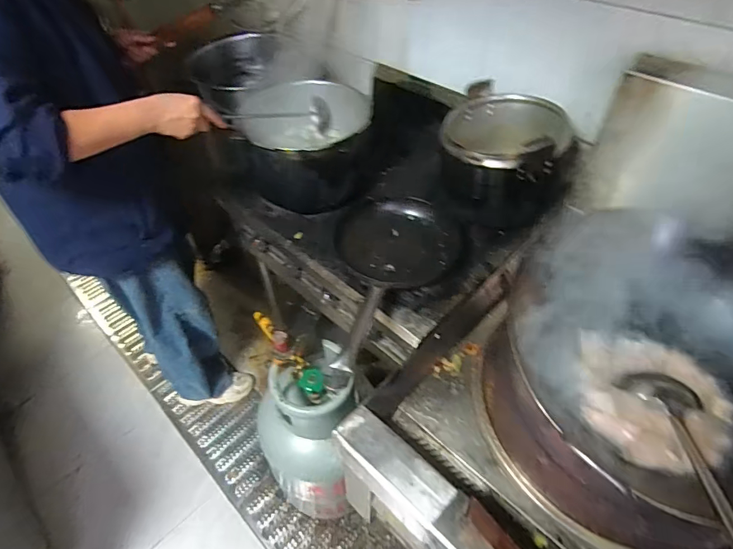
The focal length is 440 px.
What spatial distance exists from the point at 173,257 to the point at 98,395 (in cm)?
83.7

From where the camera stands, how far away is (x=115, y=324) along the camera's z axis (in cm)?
189.7

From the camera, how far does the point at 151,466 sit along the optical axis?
1468 mm

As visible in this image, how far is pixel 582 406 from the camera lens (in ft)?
2.428

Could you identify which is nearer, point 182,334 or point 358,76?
point 182,334

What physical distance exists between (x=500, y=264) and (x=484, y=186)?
0.616 feet

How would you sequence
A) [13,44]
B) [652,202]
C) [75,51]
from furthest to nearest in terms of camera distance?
[652,202] → [75,51] → [13,44]

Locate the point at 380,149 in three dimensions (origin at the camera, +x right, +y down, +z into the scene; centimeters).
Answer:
(4.9, -44.7, 157.0)

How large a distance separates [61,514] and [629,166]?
187.9cm

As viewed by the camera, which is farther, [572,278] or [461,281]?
[461,281]

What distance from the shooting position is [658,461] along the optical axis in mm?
694

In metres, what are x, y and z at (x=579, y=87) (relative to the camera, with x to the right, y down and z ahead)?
(0.532, -0.471, 1.130)

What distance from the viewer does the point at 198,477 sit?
1.440 meters

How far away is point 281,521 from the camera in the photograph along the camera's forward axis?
135.6cm

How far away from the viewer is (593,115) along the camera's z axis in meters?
1.118

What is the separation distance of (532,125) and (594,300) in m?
0.524

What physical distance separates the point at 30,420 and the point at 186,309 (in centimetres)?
83.0

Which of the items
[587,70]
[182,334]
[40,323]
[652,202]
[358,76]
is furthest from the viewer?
[40,323]

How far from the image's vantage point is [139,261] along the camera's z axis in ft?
3.439

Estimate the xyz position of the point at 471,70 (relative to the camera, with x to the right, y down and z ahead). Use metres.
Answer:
(0.303, -0.594, 1.291)

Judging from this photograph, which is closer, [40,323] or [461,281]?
[461,281]

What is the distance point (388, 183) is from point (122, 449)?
1.296m

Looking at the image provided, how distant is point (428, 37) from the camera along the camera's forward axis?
1.309 meters
